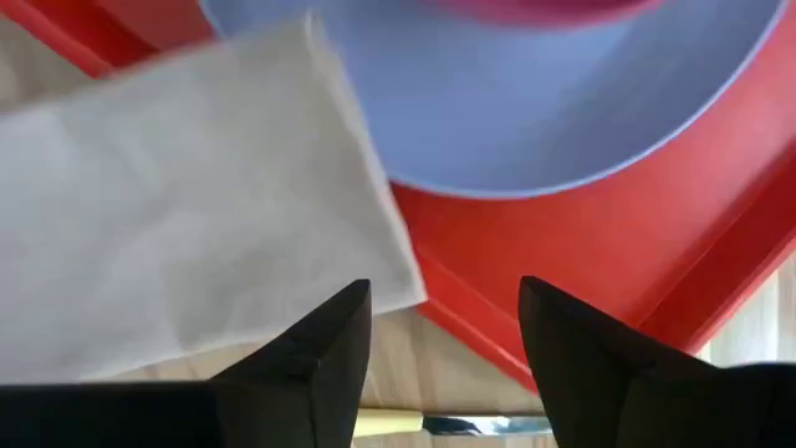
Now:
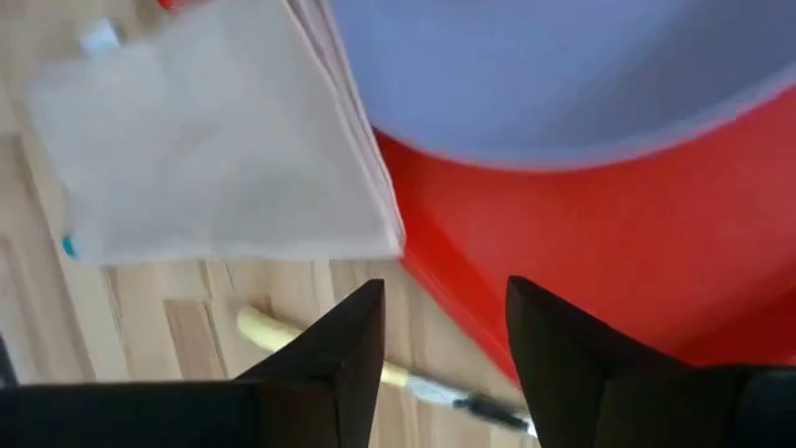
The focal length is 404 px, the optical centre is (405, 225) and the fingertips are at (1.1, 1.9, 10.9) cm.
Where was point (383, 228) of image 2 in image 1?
[410, 277]
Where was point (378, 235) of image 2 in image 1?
[405, 286]
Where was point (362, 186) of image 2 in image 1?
[387, 236]
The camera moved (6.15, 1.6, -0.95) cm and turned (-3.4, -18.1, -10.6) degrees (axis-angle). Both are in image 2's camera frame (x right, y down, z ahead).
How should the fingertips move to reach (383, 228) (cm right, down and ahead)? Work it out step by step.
Match in image 1: (410, 277)
Lens distortion: small
Without the rotation = (410, 277) rotated by (3.4, 18.1, 10.6) degrees = (533, 267)
Shift in x = 533 - 383 = 150 px
Pixels from centre = 533 - 405 = 128 px
Depth = (focal length * move right - pixels from centre * move ahead) / shift = (404 * 6.15 - 128 * (-0.95)) / 150 = (2484.6 - (-121.6)) / 150 = 2606.2 / 150 = 17.4 cm
Right of the camera = (x - centre x) * depth / focal length = (383 - 405) * 17.4 / 404 = -0.9 cm
Down from the camera = (y - centre y) * depth / focal length = (228 - 225) * 17.4 / 404 = 0.1 cm
From the fingertips = (right, down, depth) - fingertips = (-0.9, 0.1, 17.4) - (1.1, 1.9, 10.9) = (-2.0, -1.8, 6.5) cm
Is that point where the fingertips would close? no
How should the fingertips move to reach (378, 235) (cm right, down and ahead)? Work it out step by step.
Match in image 1: (405, 286)
Lens distortion: small
Without the rotation = (405, 286) rotated by (3.4, 18.1, 10.6) degrees = (526, 275)
Shift in x = 526 - 378 = 148 px
Pixels from centre = 526 - 405 = 121 px
Depth = (focal length * move right - pixels from centre * move ahead) / shift = (404 * 6.15 - 121 * (-0.95)) / 148 = (2484.6 - (-114.95)) / 148 = 2599.55 / 148 = 17.6 cm
Right of the camera = (x - centre x) * depth / focal length = (378 - 405) * 17.6 / 404 = -1.2 cm
Down from the camera = (y - centre y) * depth / focal length = (235 - 225) * 17.6 / 404 = 0.4 cm
From the fingertips = (right, down, depth) - fingertips = (-1.2, 0.4, 17.6) - (1.1, 1.9, 10.9) = (-2.3, -1.5, 6.7) cm
Is that point where the fingertips would close? no
